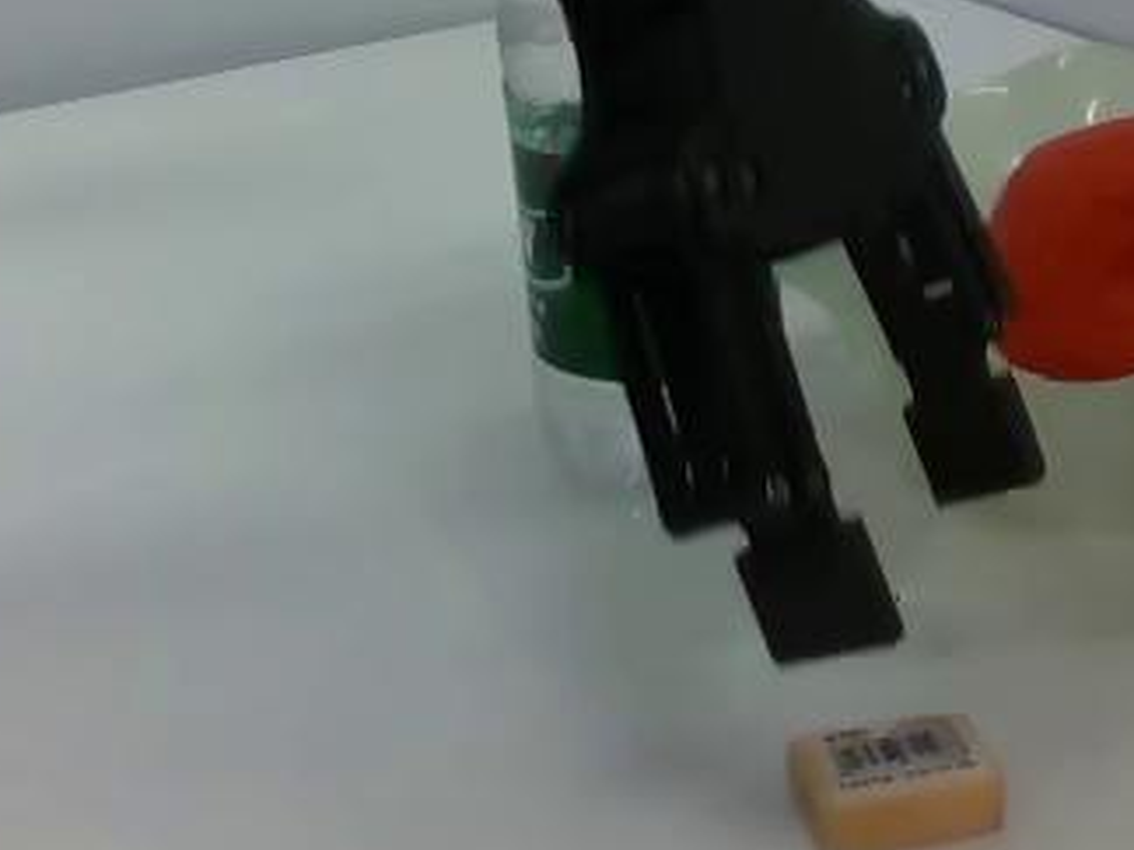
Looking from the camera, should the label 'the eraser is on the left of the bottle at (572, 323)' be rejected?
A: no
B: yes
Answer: B
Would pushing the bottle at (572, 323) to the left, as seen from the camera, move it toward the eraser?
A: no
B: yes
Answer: A
